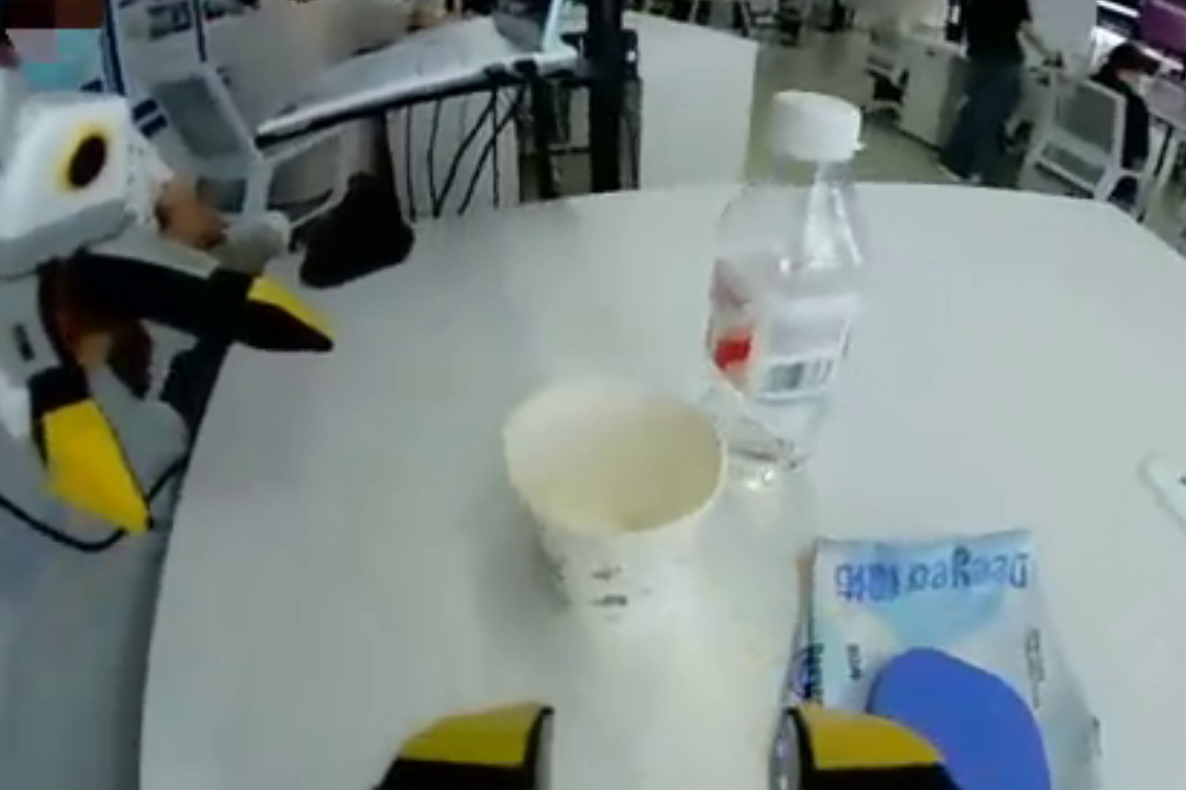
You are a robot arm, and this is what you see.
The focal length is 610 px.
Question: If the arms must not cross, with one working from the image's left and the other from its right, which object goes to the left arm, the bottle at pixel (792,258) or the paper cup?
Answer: the paper cup

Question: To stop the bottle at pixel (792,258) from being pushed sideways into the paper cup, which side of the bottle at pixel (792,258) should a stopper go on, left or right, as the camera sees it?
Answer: left

